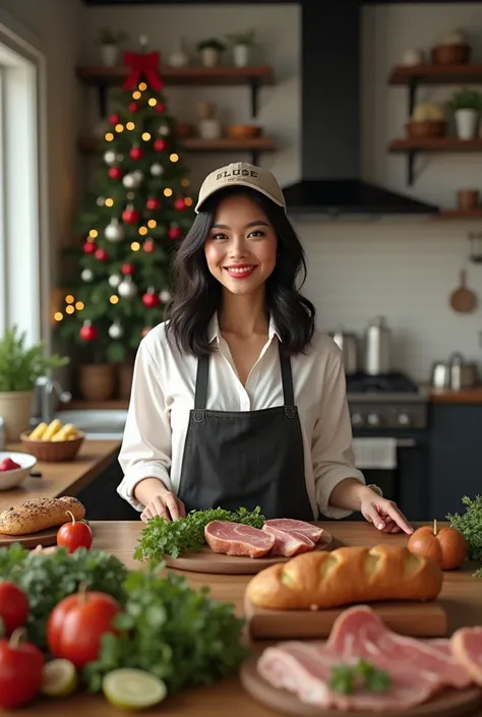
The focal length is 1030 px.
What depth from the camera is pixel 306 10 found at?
19.1 feet

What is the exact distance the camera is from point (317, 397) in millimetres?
2785

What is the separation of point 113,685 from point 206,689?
166 mm

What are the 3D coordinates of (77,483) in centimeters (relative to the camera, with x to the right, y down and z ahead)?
(-54, 41, 340)

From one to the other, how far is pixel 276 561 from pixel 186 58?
430 centimetres

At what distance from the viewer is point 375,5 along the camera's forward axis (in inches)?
235

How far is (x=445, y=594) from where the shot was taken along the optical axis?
1.96 metres

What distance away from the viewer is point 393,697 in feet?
4.64

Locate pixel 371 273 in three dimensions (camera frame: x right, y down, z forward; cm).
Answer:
(78, -51, 611)

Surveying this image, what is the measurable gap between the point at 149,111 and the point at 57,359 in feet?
5.70

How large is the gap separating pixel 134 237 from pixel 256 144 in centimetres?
97

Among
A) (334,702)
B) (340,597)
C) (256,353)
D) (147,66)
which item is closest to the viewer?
(334,702)

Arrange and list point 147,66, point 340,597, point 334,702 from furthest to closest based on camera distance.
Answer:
point 147,66, point 340,597, point 334,702

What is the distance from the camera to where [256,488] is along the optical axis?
2650 mm

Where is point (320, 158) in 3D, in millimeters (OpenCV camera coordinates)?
(454, -1139, 5855)

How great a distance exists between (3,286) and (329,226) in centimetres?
205

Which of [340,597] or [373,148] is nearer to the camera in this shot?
[340,597]

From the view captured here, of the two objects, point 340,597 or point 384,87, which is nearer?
point 340,597

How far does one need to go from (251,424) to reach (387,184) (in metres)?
3.69

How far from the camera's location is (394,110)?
602 cm

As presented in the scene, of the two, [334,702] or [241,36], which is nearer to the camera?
[334,702]

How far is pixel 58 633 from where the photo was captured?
4.88 ft

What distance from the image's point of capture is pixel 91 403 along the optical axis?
5449 mm
